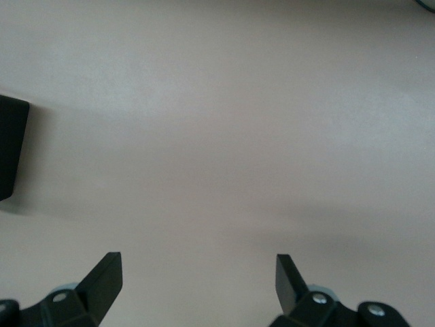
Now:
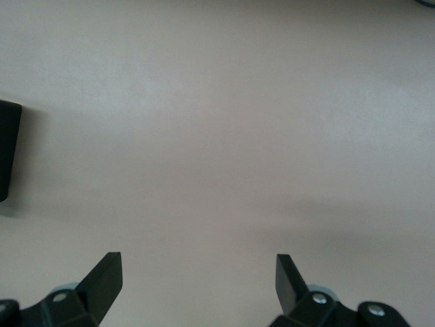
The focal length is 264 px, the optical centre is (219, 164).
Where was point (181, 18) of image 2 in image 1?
[190, 19]
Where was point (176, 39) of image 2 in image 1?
[185, 41]
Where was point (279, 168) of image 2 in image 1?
[285, 171]
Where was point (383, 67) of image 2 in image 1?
[390, 72]
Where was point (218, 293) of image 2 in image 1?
[221, 295]
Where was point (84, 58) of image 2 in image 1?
[93, 57]
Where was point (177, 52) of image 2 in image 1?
[185, 54]
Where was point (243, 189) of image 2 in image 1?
[248, 191]
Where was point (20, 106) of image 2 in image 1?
[28, 103]
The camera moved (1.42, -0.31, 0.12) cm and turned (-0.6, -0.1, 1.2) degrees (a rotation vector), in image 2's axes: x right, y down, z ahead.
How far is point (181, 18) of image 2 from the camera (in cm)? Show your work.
In image 1: (190, 19)
Lens distortion: small
Corrected for the turn = (190, 19) rotated by (0.6, 0.1, -1.2) degrees = (187, 16)
Disparity in x = 187 - 181 = 6 px, too small to triangulate
Estimated depth ≈ 54.7 cm
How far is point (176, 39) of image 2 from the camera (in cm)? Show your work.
In image 1: (185, 41)
Lens distortion: small
Corrected for the turn = (185, 41) rotated by (0.6, 0.1, -1.2) degrees = (183, 38)
Disparity in x = 183 - 176 = 7 px, too small to triangulate
Estimated depth ≈ 55.2 cm
